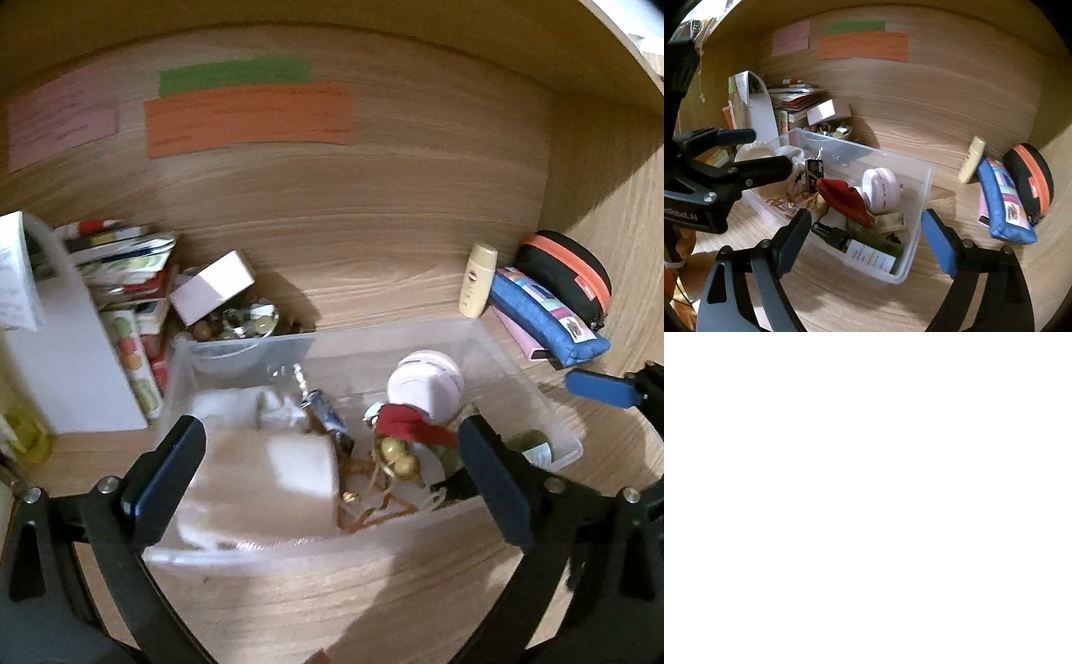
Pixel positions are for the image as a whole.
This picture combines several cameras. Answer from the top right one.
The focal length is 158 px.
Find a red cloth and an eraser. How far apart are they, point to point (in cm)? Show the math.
Red cloth: pixel (848, 198), depth ≈ 18.1 cm
Eraser: pixel (891, 221), depth ≈ 19.3 cm
Difference across the image ≈ 6.3 cm
Depth difference = 19.3 - 18.1 = 1.2 cm
Total distance = √(difference across the image² + depth difference²) = √(6.3² + 1.2²) = 6.4 cm
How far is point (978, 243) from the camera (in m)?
0.18
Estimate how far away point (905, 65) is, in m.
0.25
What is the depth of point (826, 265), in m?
0.16
